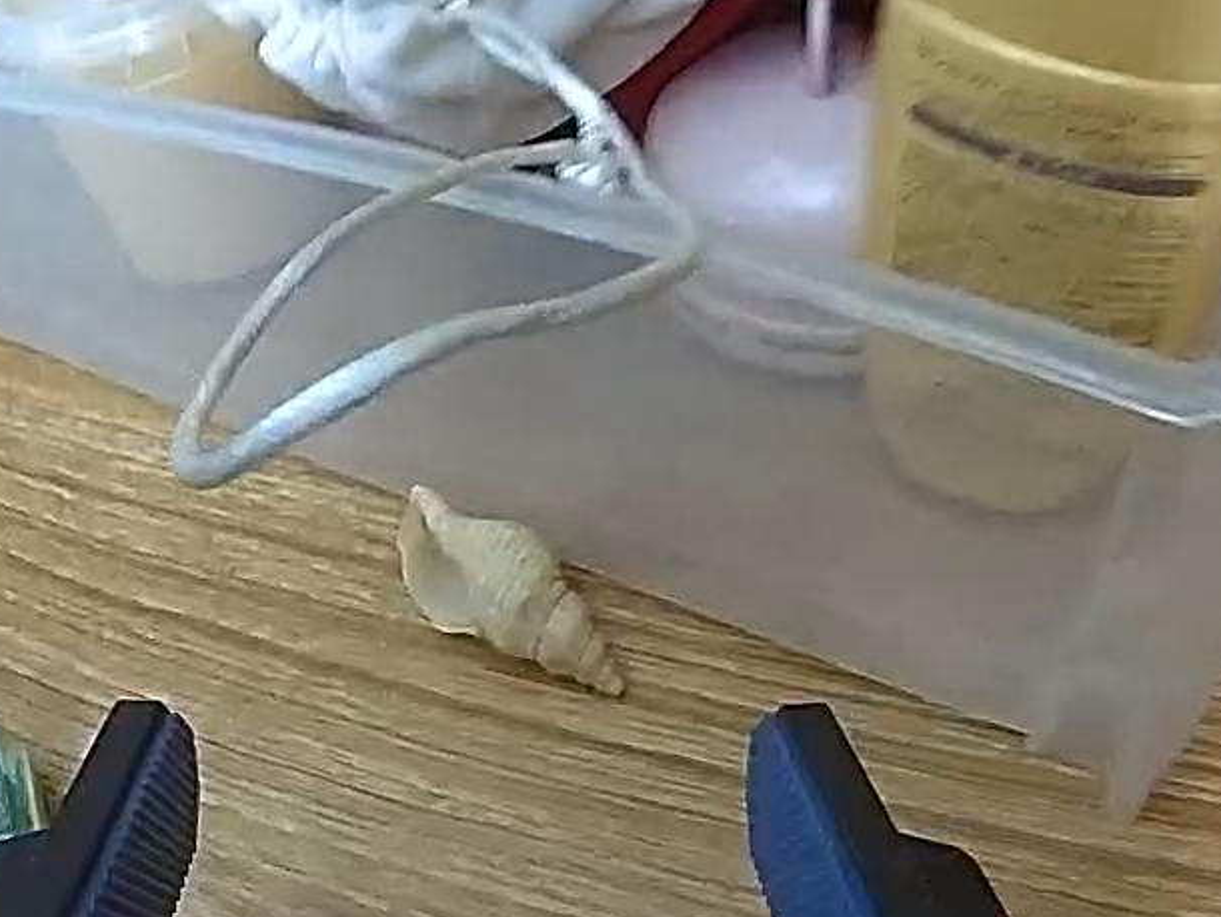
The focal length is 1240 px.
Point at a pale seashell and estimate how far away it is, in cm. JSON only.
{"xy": [495, 593], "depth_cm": 17.2}
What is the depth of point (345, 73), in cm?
16.8
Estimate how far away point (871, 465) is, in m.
0.127
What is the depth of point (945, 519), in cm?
12.7
